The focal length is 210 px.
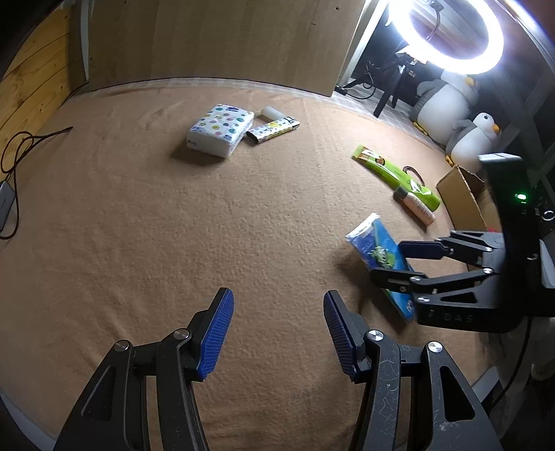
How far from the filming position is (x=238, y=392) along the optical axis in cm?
14.0

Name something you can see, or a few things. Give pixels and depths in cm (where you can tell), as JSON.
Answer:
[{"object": "ring light", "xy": [447, 31]}, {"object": "patterned tissue pack", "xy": [220, 130], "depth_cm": 22.6}, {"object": "small white cylinder", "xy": [272, 113], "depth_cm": 30.4}, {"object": "card", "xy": [371, 243], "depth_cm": 19.8}, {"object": "lighter", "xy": [272, 130], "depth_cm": 28.0}]

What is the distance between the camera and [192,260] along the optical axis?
183mm

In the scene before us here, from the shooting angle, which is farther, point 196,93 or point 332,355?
point 196,93

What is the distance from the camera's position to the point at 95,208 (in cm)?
17.6

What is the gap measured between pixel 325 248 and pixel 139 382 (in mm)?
201

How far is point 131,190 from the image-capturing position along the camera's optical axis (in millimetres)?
197

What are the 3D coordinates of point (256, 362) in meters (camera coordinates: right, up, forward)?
(-0.017, -0.106, 0.156)

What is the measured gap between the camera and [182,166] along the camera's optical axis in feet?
0.747

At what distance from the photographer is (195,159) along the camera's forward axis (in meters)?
0.237

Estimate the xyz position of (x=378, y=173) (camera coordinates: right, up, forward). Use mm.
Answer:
(166, 103, 313)

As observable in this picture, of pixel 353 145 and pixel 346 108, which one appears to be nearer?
pixel 353 145

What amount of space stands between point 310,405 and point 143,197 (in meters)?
0.266

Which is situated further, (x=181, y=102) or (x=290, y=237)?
(x=181, y=102)

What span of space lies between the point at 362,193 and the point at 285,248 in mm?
147

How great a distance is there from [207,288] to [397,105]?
774 mm

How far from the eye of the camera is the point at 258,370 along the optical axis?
15.3 cm

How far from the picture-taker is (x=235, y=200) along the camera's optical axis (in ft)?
0.731
